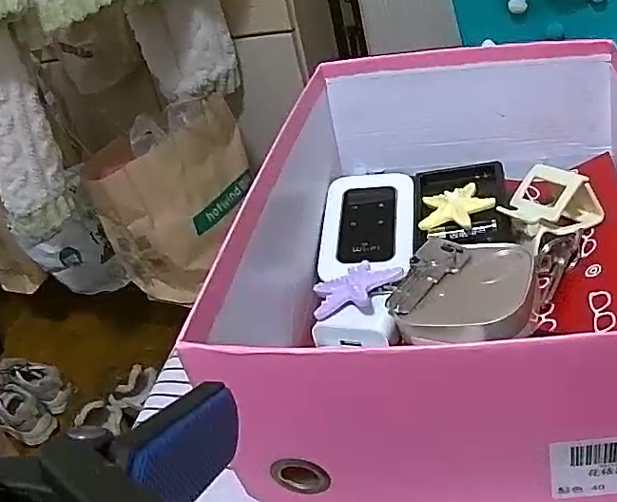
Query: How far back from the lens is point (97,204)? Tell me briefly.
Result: From the viewpoint of this photo, point (97,204) is 1278 mm away.
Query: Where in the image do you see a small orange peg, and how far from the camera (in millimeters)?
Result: The camera can't see the small orange peg from here.
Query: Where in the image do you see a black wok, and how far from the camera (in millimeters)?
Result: I can't see the black wok here.
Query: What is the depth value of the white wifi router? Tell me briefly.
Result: In camera coordinates, the white wifi router has a depth of 459 mm.
